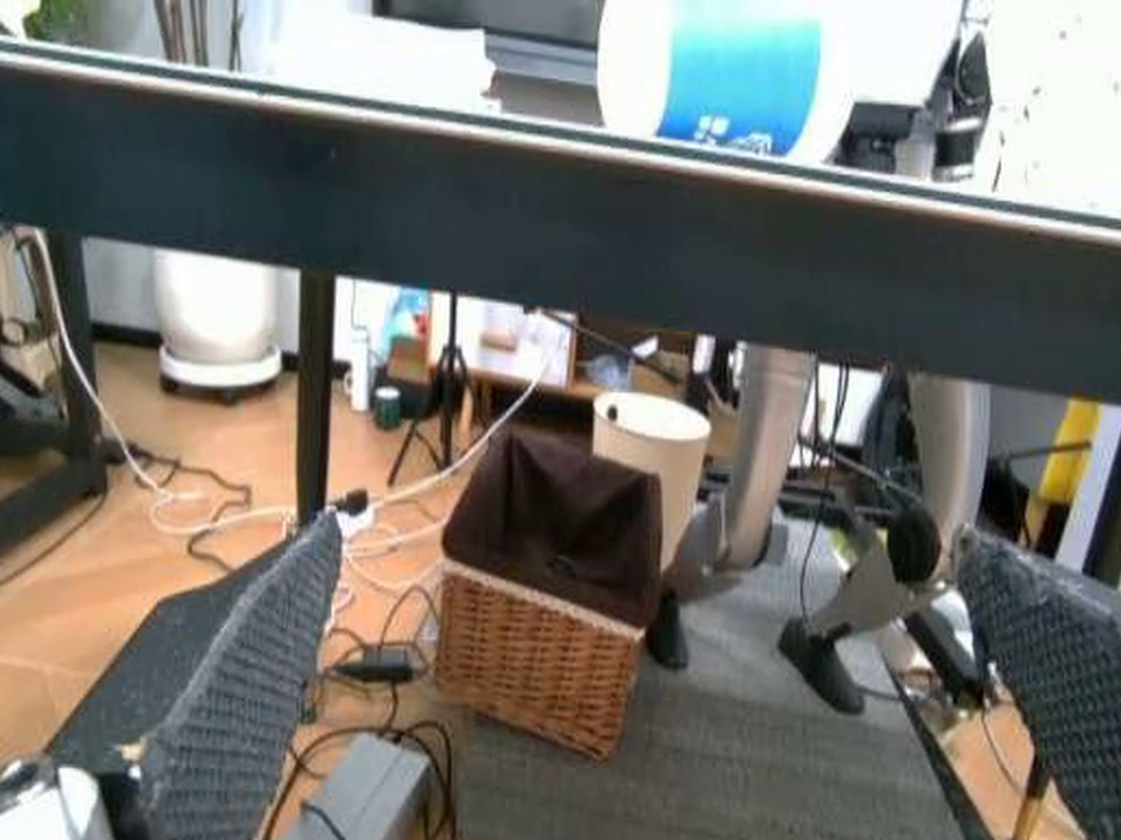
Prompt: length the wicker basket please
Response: ~11.2 inches

